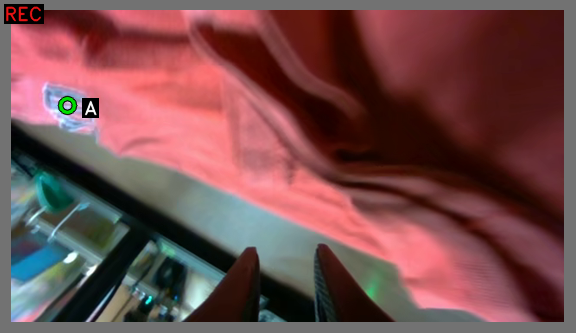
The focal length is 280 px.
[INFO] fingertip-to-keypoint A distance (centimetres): 15
